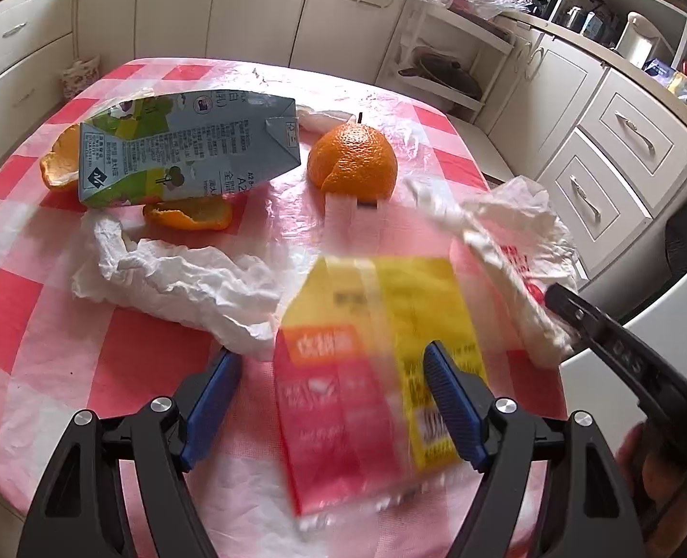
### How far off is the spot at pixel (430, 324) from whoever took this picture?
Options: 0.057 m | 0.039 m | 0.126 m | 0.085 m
0.126 m

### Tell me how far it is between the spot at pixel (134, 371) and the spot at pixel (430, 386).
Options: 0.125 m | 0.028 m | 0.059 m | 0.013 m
0.125 m

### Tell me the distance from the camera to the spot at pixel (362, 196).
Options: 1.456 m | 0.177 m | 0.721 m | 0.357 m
0.177 m

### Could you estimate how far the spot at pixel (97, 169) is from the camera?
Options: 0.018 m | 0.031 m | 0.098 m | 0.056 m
0.098 m

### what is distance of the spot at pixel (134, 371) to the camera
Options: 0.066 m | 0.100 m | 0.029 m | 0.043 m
0.100 m

